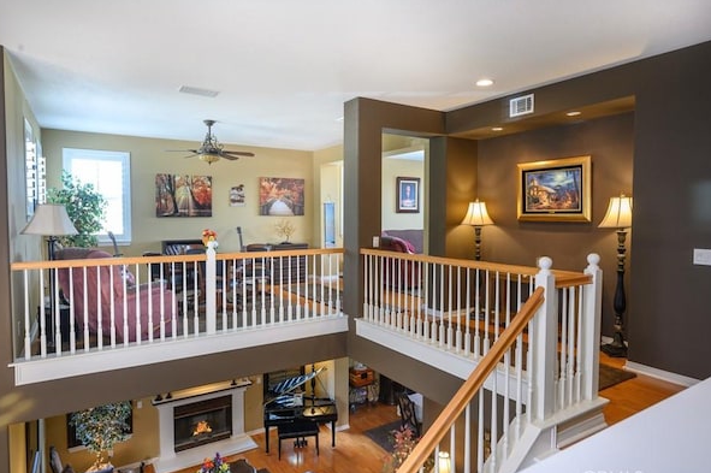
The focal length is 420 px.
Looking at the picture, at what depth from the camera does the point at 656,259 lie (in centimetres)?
353

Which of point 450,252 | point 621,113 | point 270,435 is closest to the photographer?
point 621,113

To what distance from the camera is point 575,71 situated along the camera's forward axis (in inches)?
149

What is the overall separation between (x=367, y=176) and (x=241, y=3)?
2437mm

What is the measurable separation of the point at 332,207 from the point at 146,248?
3.53 m

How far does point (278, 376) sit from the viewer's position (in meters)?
9.34

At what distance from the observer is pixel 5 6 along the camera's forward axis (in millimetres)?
2567

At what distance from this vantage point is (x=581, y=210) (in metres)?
4.60

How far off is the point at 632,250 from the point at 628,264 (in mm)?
641

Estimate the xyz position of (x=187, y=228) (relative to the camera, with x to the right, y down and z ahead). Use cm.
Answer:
(-304, -15, 752)

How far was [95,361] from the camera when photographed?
3602 millimetres

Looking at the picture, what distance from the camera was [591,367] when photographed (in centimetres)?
267

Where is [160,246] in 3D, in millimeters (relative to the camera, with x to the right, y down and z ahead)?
(-3390, 164, 7251)

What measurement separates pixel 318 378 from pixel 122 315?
19.6 ft

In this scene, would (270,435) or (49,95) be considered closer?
(49,95)

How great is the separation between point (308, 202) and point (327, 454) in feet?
16.0

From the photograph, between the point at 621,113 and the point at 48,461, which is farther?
the point at 48,461

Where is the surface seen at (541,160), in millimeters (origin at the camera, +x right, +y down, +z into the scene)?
(2210, -901, 4968)

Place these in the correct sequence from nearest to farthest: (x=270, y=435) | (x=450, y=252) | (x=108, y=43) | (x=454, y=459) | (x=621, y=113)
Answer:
(x=454, y=459) < (x=108, y=43) < (x=621, y=113) < (x=450, y=252) < (x=270, y=435)

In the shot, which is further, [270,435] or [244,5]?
[270,435]

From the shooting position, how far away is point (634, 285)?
3.69m

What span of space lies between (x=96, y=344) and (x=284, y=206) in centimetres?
497

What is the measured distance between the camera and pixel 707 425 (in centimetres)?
160
